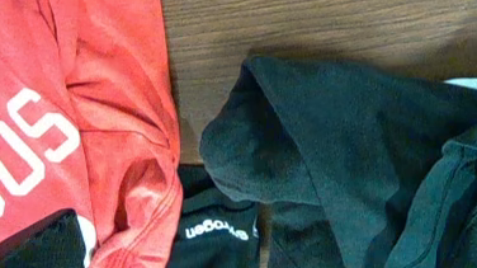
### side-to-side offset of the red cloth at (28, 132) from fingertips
About 17.2 cm to the left.

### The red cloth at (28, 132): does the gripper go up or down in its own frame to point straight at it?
It's down in the gripper's frame.

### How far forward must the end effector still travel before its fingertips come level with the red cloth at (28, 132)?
Around 16.1 cm to go.

